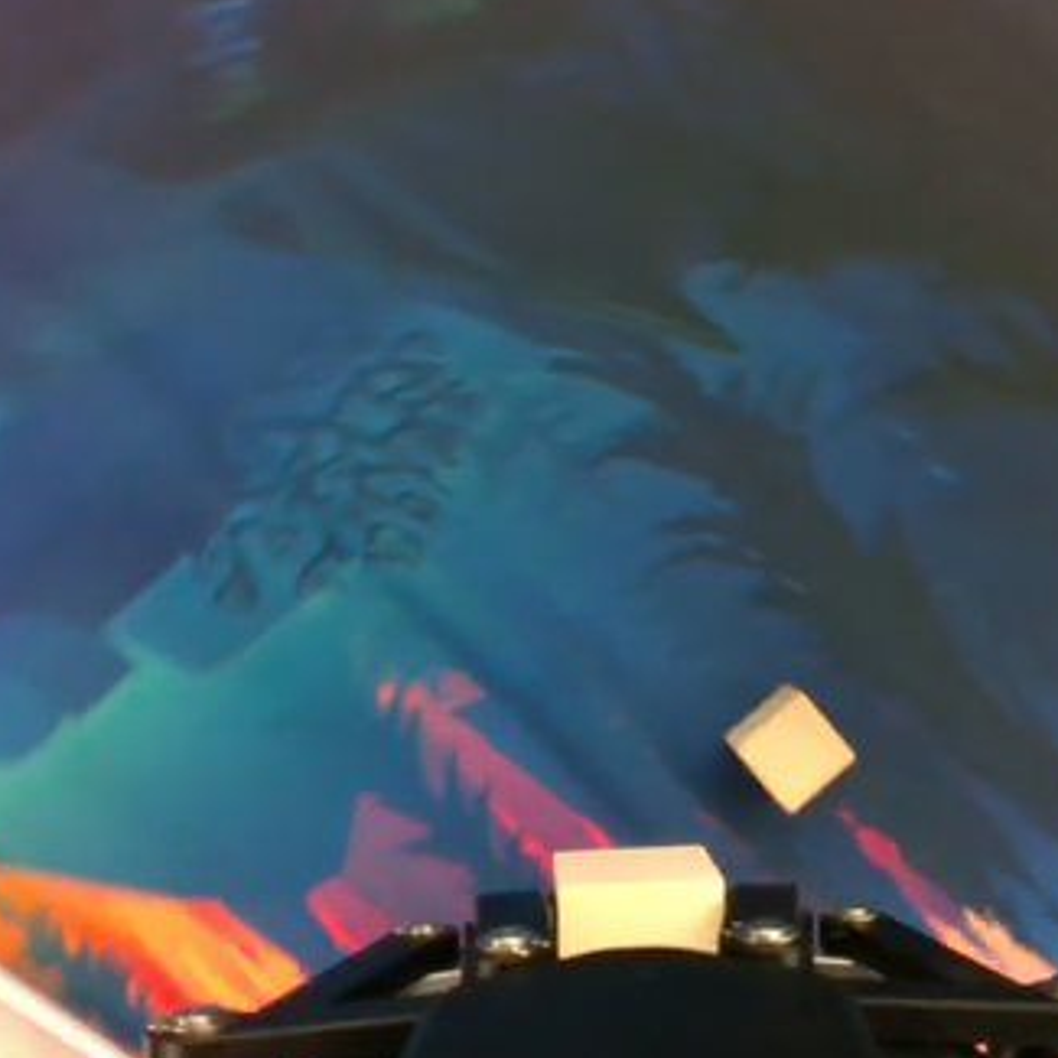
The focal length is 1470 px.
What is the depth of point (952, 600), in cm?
35.8
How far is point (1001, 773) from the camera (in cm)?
35.9
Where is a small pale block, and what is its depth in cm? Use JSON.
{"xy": [789, 747], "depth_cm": 33.5}
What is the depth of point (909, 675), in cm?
35.7
